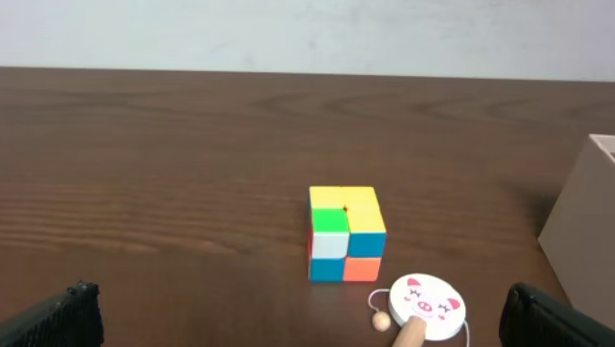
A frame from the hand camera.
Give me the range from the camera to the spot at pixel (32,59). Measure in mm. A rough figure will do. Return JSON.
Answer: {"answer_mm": 595}
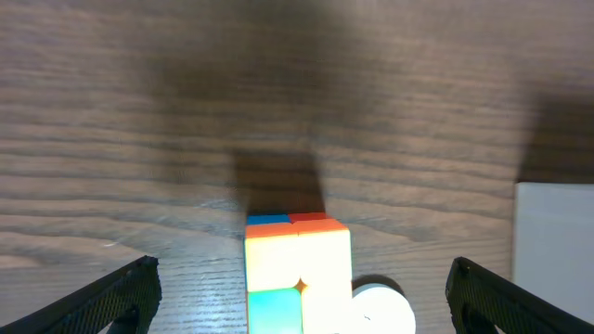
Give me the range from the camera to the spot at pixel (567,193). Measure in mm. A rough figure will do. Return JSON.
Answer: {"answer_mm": 180}
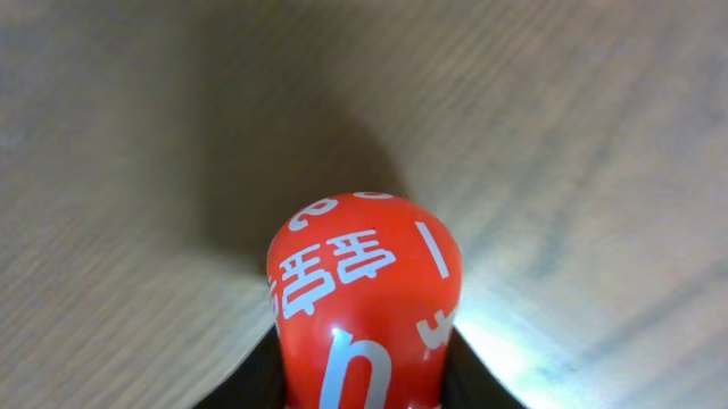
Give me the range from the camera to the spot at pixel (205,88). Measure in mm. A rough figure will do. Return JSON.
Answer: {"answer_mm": 120}
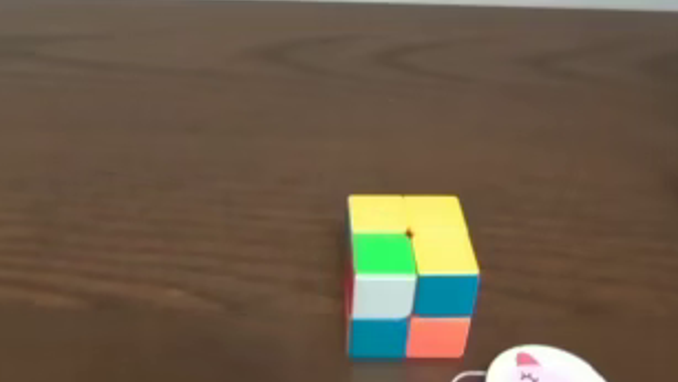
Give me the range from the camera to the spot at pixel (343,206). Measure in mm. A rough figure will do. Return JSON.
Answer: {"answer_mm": 392}
